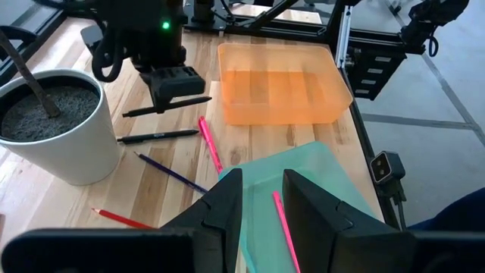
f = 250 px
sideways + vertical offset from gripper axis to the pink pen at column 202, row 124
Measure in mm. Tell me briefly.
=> Go 91 mm left and 81 mm down.
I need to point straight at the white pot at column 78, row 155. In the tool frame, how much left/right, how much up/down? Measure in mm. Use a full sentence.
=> It's 227 mm left and 74 mm down in the gripper's frame.
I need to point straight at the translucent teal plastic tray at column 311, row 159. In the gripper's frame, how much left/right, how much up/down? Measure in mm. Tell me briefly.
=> Move the gripper 106 mm right and 126 mm down.
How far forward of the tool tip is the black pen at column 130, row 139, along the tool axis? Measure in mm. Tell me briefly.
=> 316 mm or so.
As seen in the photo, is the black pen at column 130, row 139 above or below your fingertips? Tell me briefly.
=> The black pen at column 130, row 139 appears above the fingertips in the photo.
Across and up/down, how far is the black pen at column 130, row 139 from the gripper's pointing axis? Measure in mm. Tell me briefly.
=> Move 216 mm left and 97 mm down.
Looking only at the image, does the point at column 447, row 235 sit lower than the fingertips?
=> Yes.
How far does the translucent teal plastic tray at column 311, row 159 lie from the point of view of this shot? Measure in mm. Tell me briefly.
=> Estimated at 429 mm.
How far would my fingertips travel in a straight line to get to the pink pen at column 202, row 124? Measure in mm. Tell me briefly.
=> The gap is 378 mm.
